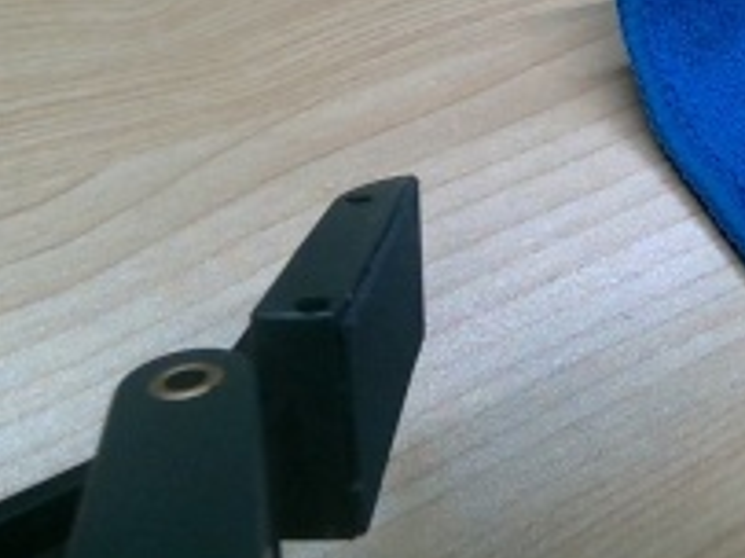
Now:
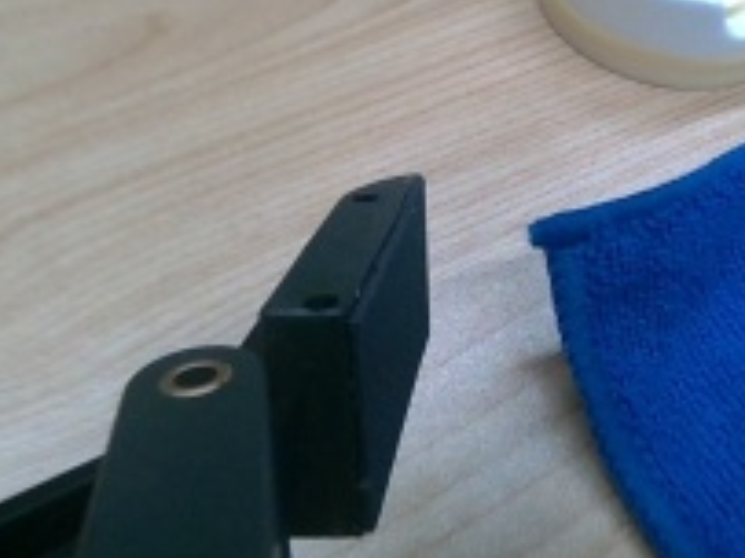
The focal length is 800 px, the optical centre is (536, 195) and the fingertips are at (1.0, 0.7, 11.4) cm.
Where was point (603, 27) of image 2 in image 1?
out of view
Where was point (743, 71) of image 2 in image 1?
out of view
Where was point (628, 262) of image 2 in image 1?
out of view
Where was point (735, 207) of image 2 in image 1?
out of view
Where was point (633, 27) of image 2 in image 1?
out of view
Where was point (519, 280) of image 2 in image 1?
[586, 21]
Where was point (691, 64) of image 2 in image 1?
out of view
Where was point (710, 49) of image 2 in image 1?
out of view
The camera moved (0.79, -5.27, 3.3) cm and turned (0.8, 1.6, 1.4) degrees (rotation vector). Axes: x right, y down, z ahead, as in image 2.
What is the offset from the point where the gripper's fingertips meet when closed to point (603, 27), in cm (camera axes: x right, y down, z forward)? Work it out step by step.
In image 1: out of view, so can't triangulate
Depth ≈ 17.6 cm
Right of the camera = (x − centre x) × depth ÷ focal length = (603 − 536) × 17.6 ÷ 800 = 1.5 cm
Down from the camera = (y − centre y) × depth ÷ focal length = (27 − 195) × 17.6 ÷ 800 = -3.7 cm
Offset = (right, down, depth) − fingertips = (1.5, -3.7, 17.6) − (1.0, 0.7, 11.4) = (0.5, -4.4, 6.2) cm
Between the fingers? no
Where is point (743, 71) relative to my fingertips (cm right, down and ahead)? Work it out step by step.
In image 1: out of view, so can't triangulate
Depth ≈ 18.2 cm
Right of the camera = (x − centre x) × depth ÷ focal length = (743 − 536) × 18.2 ÷ 800 = 4.7 cm
Down from the camera = (y − centre y) × depth ÷ focal length = (71 − 195) × 18.2 ÷ 800 = -2.8 cm
Offset = (right, down, depth) − fingertips = (4.7, -2.8, 18.2) − (1.0, 0.7, 11.4) = (3.7, -3.5, 6.8) cm
Between the fingers? no
